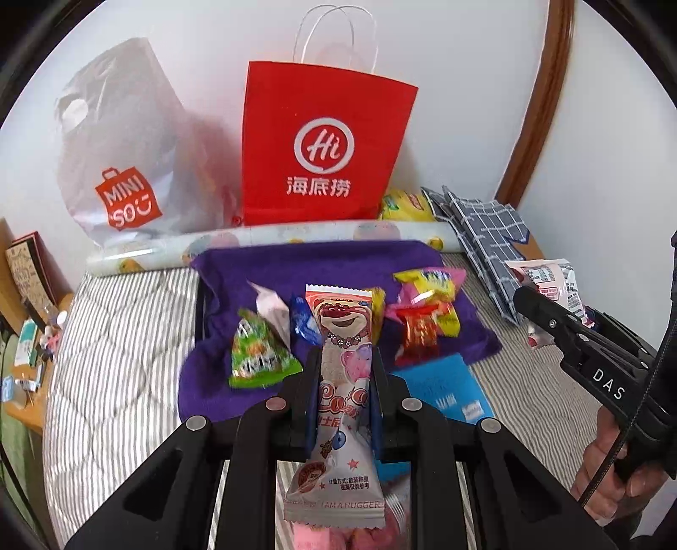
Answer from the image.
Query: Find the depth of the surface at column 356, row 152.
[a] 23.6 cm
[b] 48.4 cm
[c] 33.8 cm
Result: [c] 33.8 cm
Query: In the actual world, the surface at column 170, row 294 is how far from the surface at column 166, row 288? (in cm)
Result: 1.5 cm
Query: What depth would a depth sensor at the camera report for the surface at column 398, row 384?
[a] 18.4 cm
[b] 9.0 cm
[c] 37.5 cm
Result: [b] 9.0 cm
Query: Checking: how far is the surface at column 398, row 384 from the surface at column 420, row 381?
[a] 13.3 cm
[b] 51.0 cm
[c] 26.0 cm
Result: [a] 13.3 cm
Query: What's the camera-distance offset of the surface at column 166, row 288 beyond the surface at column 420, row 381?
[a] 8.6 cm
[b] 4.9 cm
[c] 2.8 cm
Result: [a] 8.6 cm
